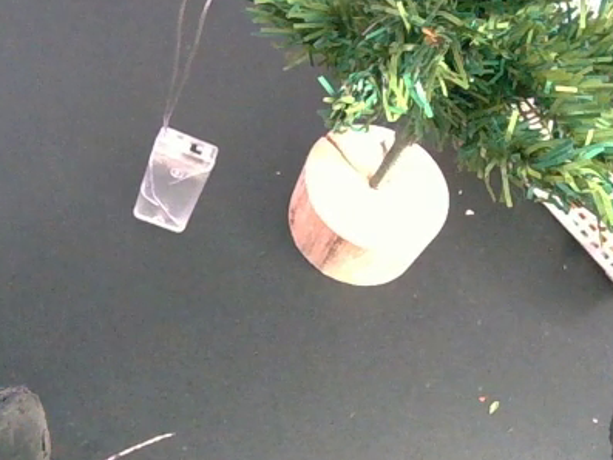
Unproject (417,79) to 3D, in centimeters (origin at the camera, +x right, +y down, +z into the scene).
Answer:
(3.3, -4.5, 18.0)

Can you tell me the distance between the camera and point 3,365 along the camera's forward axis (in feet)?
1.077

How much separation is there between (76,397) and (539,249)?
1.071 ft

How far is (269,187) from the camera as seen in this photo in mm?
418

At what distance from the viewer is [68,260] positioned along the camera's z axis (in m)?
0.363

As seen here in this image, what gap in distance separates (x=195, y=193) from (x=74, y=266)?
85 mm

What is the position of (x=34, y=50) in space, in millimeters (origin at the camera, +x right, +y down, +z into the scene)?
(-191, -127, 428)

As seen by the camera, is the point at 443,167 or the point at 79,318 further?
the point at 443,167

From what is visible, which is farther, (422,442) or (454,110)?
(422,442)

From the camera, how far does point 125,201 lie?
389 mm

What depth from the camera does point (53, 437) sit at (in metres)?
0.317

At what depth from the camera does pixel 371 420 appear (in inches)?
14.05

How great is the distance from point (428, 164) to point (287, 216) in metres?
0.099

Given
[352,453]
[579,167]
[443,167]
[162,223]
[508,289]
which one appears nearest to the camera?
[579,167]

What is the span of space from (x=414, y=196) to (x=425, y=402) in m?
0.126

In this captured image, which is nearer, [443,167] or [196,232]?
[196,232]

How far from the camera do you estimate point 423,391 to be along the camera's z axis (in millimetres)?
373

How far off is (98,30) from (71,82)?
0.053 metres

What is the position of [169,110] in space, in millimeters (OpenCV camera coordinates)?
(-96, -84, 425)

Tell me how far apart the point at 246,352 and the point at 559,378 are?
0.682 ft

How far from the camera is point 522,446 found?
1.212 feet

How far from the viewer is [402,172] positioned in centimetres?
38.7

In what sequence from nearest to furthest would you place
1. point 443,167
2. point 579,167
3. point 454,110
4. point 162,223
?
point 579,167, point 454,110, point 162,223, point 443,167
